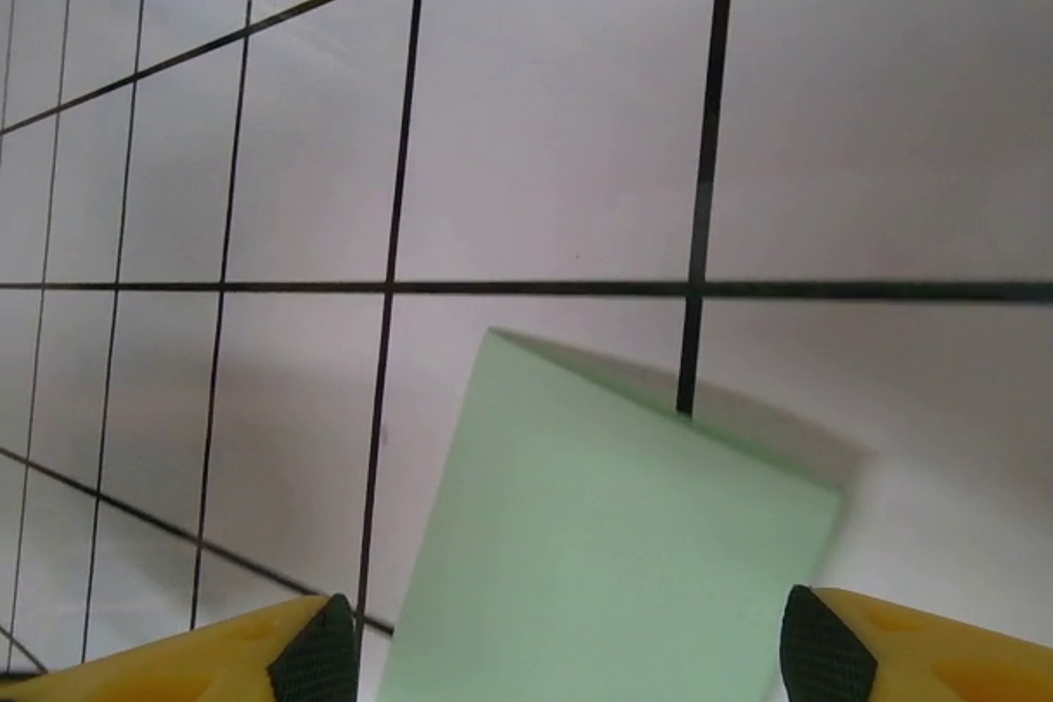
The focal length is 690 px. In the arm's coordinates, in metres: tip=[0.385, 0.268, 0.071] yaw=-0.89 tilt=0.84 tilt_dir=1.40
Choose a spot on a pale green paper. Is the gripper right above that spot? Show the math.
Pale green paper: pixel (613, 555)
Going straight down, the gripper lands at: (734, 573)
Gap right in the picture ≈ -0.028 m
Gap up in the picture ≈ 0.002 m
Picture right, in the arm's axes = (cos(yaw), sin(yaw)) = (cos(-0.89), sin(-0.89)) = (0.629, -0.777)
Picture up, in the arm's axes = (-sin(yaw), cos(yaw)) = (0.777, 0.629)
Move = gap right · picture right + gap up · picture up = -0.028 · (0.629, -0.777) + 0.002 · (0.777, 0.629) = (-0.016, 0.023) m
Target = tip + move = (0.385, 0.268) + (-0.016, 0.023) = (0.369, 0.291) m
Length of the move = √((-0.016)² + 0.023²) = 0.028 m
Lined up (within 0.02 m)? 0.028 ≥ 0.02, so no
